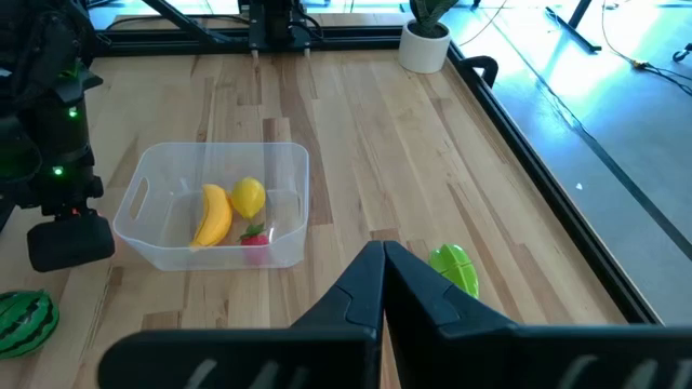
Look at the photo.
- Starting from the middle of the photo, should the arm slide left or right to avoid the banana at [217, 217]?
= right
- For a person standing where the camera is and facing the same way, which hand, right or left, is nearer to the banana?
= left
